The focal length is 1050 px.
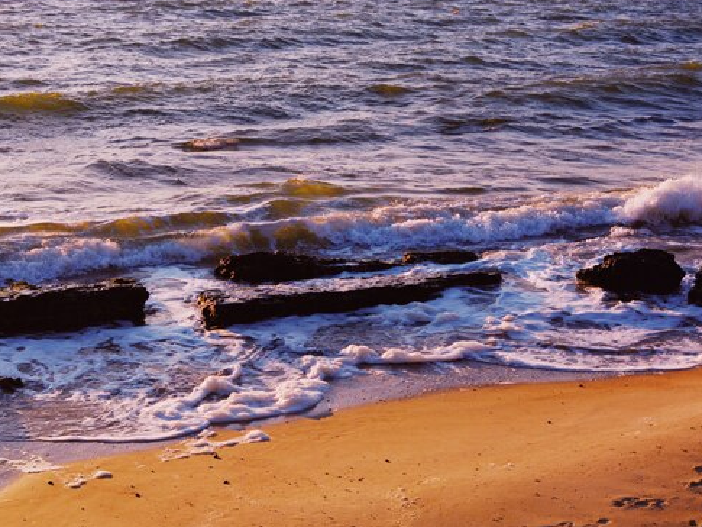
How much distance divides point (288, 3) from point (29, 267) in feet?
63.6

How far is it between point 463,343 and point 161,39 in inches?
616

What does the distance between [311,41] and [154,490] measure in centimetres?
1817

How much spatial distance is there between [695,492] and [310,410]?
259 cm

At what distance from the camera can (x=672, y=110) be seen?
1873 cm

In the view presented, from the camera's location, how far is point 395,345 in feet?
27.0

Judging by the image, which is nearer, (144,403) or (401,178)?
(144,403)

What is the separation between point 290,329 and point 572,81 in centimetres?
1288

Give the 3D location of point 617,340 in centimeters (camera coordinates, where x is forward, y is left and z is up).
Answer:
(850, -214, -62)

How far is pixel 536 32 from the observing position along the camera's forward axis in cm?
2586

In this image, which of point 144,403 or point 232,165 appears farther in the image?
point 232,165

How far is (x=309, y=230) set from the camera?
1136 centimetres

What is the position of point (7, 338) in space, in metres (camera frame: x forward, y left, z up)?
(8.05, 2.68, -0.58)

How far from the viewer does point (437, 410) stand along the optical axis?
702 centimetres

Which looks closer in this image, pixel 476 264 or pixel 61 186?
pixel 476 264

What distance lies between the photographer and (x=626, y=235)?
1178 cm

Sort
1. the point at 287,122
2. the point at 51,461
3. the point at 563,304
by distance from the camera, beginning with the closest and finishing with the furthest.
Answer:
the point at 51,461 < the point at 563,304 < the point at 287,122

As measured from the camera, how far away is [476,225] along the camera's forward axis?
11587 millimetres

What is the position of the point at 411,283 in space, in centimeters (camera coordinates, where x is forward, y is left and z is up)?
(927, -54, -17)

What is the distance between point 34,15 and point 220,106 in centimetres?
947

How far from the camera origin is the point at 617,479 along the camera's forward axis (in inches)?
220

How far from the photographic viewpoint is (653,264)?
31.4 feet

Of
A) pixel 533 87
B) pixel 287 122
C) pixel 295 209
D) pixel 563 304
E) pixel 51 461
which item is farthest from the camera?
pixel 533 87
